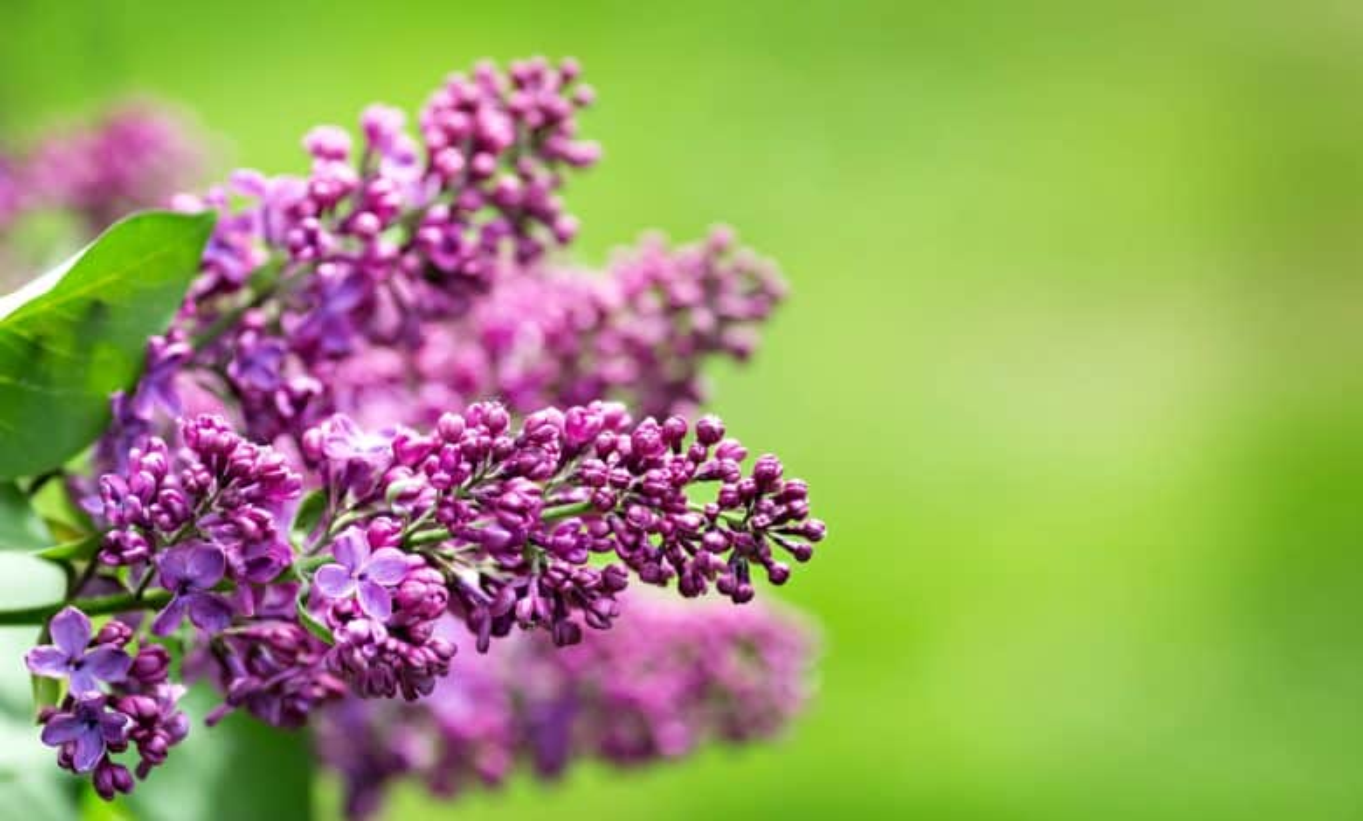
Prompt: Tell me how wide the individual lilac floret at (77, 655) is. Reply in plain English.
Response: The physical width of the individual lilac floret at (77, 655) comes out to 0.013 meters.

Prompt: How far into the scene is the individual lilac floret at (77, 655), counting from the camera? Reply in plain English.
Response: From the look of it, the individual lilac floret at (77, 655) is 0.386 meters from the camera.

